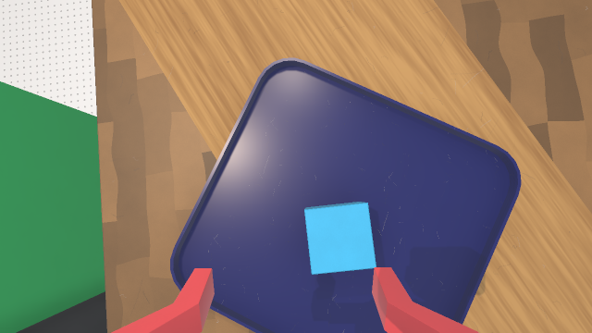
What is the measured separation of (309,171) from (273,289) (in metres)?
0.11

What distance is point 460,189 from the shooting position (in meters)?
0.29

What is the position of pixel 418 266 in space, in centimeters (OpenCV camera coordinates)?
(10.8, 8.8, 28.6)

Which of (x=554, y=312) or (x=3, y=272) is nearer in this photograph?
(x=554, y=312)

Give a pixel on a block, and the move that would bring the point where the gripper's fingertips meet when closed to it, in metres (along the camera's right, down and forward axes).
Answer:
[339,238], offset (0.034, 0.006, 0.109)

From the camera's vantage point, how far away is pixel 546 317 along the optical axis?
0.28 meters

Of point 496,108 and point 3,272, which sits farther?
point 3,272

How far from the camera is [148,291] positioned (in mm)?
300

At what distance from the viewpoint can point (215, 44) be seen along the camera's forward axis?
12.50 inches

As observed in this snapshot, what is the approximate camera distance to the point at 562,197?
288 millimetres

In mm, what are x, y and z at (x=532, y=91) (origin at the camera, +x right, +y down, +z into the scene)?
(216, -69, 298)

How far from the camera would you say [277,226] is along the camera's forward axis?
29.6 cm

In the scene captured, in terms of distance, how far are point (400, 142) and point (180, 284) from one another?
233mm

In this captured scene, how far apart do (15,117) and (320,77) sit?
556 mm

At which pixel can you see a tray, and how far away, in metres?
(341, 158), 0.298 metres

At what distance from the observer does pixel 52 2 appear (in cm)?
133.8

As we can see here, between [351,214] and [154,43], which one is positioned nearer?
[351,214]

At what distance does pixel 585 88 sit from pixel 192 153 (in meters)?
0.37

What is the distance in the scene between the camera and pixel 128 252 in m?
0.30
